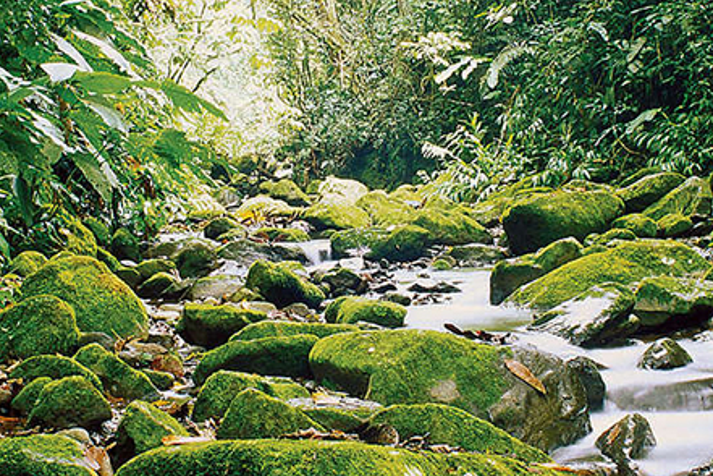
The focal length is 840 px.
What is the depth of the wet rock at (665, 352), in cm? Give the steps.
Opposite edges: (639, 360), (692, 360)
True size ≈ 28.3 cm
Size in the image = 692 − 639 = 53 px
Depth = focal length × true size ÷ size in the image = 840 × 28.3 ÷ 53 = 448.5 cm
